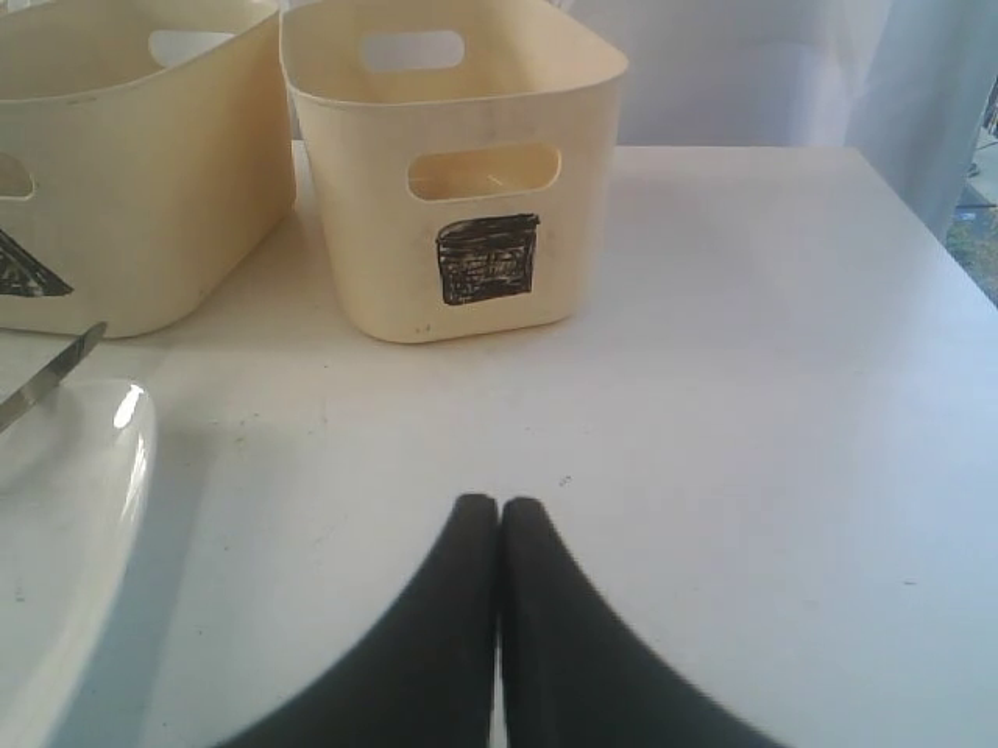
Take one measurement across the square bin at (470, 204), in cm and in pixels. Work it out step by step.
Real size ≈ 15.3 cm
Edge pixels: (312, 172), (605, 172)
Size in pixels = 605 - 312 = 293 px
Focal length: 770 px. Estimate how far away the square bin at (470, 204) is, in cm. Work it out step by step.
Depth = focal length × real size / size in pixels = 770 × 15.3 / 293 = 40.2 cm
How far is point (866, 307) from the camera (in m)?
0.47
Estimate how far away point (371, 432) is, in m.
0.39
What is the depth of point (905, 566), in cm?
31.7
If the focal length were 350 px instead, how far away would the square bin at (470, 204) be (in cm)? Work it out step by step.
Depth = focal length × real size / size in pixels = 350 × 15.3 / 293 = 18.3 cm
